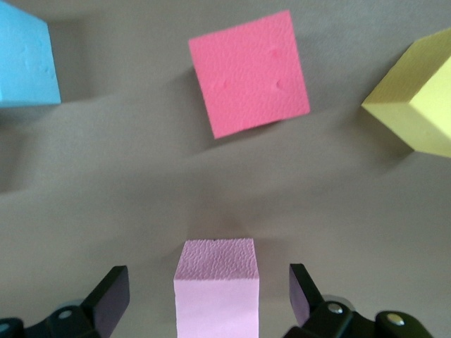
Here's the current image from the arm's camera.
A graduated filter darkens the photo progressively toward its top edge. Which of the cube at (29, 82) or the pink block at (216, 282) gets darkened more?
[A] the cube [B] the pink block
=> [A]
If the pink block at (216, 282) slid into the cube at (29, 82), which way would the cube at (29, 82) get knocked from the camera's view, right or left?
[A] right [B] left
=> [B]
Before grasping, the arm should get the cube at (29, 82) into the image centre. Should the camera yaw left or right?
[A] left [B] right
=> [A]
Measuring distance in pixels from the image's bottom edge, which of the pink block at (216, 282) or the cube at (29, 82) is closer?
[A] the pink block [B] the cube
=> [A]
